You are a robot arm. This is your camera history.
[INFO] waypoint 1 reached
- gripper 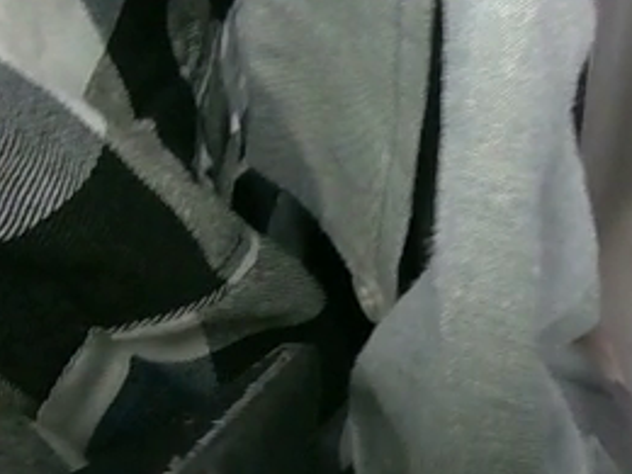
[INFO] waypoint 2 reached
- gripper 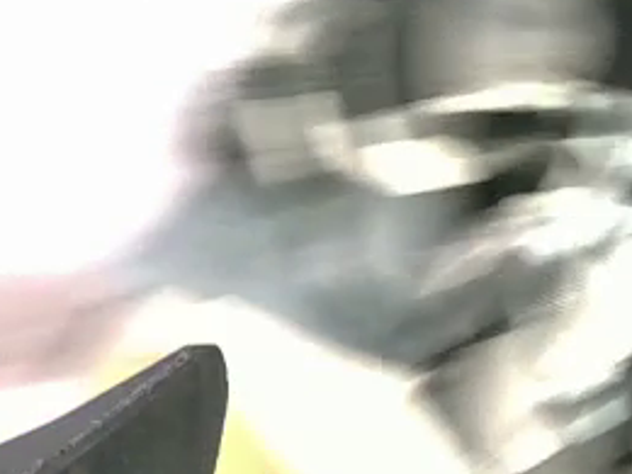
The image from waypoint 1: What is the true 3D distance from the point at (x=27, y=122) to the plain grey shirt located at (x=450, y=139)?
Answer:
2.4 inches
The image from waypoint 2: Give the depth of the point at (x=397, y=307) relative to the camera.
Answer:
11.6 inches
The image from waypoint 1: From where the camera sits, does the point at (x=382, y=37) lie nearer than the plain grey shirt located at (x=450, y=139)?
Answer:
no
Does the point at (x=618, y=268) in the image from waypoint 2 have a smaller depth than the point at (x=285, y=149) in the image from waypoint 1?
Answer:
no
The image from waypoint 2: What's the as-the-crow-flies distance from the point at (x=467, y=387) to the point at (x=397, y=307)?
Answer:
1.3 inches
